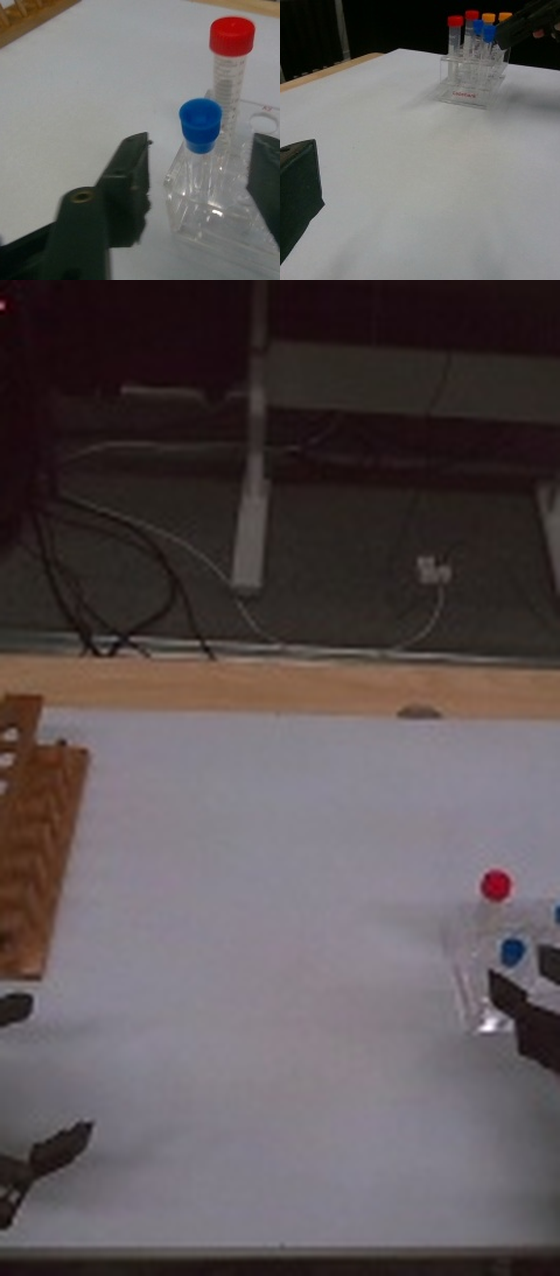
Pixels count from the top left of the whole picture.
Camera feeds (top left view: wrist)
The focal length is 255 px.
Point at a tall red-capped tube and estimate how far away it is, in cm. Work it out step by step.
Position in the image: (231, 53)
Edges: (210, 36), (253, 36)
Apparent span = 253 - 210 = 43 px
Real span ≈ 1.9 cm
Distance from the camera = focal length · real span / apparent span = 255 · 1.9 / 43 = 11.3 cm
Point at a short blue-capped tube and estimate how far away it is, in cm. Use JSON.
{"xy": [200, 125], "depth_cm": 9.5}
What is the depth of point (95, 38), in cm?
35.6
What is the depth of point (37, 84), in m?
0.299
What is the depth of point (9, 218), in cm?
19.6
